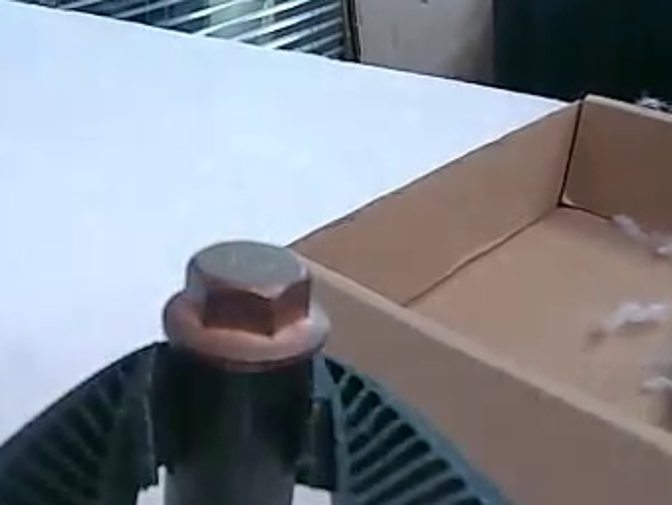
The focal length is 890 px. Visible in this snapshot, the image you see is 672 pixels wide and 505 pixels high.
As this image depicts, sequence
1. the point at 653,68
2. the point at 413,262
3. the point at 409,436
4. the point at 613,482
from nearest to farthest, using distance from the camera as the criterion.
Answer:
the point at 409,436 < the point at 613,482 < the point at 413,262 < the point at 653,68

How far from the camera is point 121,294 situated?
29.1cm

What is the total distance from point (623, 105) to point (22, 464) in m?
0.26

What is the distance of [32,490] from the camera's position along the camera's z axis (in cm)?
9.6

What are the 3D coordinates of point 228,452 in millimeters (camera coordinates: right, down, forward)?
(-14, 26, 118)

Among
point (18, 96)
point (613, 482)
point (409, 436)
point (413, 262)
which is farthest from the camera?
point (18, 96)

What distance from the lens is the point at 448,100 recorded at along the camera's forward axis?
46.0 cm

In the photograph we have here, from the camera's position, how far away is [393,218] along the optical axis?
260 millimetres

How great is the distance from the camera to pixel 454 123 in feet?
1.41

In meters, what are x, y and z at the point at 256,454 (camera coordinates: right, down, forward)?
(-0.011, 0.027, 0.118)

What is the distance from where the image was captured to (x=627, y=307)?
0.28 meters

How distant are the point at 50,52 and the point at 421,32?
0.95 metres

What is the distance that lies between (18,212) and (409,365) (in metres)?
0.21

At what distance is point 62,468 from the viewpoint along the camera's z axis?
3.94 inches

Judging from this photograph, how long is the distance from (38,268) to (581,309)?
180 mm

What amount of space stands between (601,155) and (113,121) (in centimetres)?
23.3

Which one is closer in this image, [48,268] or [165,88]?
[48,268]

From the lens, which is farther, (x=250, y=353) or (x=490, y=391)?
(x=490, y=391)

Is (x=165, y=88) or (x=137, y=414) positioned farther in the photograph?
(x=165, y=88)

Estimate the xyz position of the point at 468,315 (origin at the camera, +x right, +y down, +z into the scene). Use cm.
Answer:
(4.0, 1.9, 27.4)

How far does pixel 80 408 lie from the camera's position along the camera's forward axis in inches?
4.38

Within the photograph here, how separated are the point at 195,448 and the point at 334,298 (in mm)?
91

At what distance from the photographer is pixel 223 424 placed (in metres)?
0.12
